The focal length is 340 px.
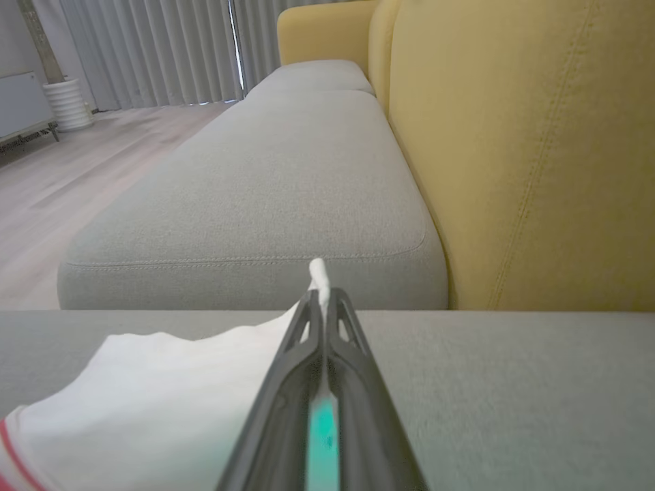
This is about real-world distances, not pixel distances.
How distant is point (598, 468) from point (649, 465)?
0.03 m

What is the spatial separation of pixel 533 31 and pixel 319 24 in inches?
92.11

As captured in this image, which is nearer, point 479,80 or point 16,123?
point 479,80

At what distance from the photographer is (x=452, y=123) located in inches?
18.80

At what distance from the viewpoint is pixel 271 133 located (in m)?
0.79

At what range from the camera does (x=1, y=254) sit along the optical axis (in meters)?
1.15

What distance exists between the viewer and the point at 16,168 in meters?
2.06

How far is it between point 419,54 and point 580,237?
0.57 m

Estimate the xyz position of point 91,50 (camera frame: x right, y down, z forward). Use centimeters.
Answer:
(-223.5, -185.7, 321.0)

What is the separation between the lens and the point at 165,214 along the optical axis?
0.49 m

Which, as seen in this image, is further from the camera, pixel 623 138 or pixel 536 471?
pixel 623 138

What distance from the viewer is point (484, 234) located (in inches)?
15.13

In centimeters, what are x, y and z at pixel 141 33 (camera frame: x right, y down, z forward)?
(-169.7, -193.4, 312.8)

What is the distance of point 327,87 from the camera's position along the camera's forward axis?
1341mm

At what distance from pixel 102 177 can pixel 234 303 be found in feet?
5.75

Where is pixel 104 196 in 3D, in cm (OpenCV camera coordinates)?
(-102.5, -22.8, 153.6)

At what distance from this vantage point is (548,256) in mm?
336

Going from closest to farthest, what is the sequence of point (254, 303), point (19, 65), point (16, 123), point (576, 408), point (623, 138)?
1. point (576, 408)
2. point (623, 138)
3. point (254, 303)
4. point (16, 123)
5. point (19, 65)

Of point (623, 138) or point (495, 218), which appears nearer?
point (623, 138)

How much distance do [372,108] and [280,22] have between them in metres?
1.74

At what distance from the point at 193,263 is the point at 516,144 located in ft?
1.25

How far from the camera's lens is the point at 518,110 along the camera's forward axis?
30.9cm

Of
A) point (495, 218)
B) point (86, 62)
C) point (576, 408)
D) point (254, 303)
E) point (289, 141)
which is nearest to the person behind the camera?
point (576, 408)
